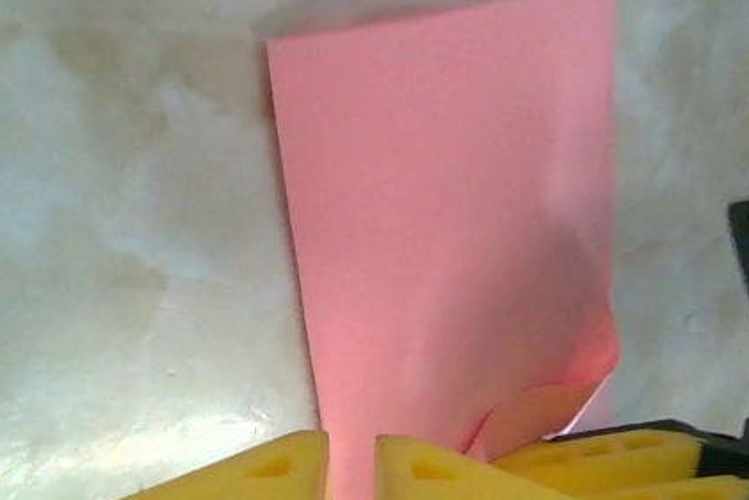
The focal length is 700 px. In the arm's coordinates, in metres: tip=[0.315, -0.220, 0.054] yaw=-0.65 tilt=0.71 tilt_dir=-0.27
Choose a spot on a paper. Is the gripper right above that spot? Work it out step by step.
Paper: at (449, 136)
Where the gripper would land: (212, 366)
Error right in the picture ≈ 0.056 m
Error up in the picture ≈ 0.037 m
Picture right, in the arm's axes = (cos(yaw), sin(yaw)) = (cos(-0.65), sin(-0.65)) = (0.796, -0.605)
Picture up, in the arm's axes = (-sin(yaw), cos(yaw)) = (0.605, 0.796)
Move = error right × picture right + error up × picture up = 0.056 × (0.796, -0.605) + 0.037 × (0.605, 0.796) = (0.067, -0.004) m
Goal = tip + move = (0.315, -0.220) + (0.067, -0.004) = (0.382, -0.224) m
Distance to move = √(0.067² + (-0.004)²) = 0.067 m
Lined up (within 0.02 m)? 0.067 ≥ 0.02, so no
